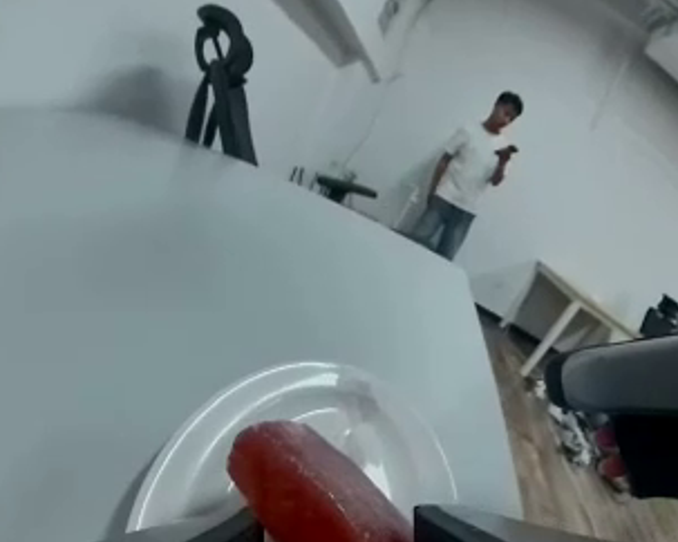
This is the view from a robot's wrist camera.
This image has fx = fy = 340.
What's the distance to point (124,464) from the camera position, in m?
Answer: 0.096 metres
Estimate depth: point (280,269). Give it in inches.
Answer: 12.0 inches
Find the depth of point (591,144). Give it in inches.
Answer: 98.7 inches
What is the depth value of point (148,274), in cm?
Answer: 21.2 centimetres
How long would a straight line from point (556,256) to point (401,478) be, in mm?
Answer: 3307 millimetres
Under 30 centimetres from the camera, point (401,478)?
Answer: yes
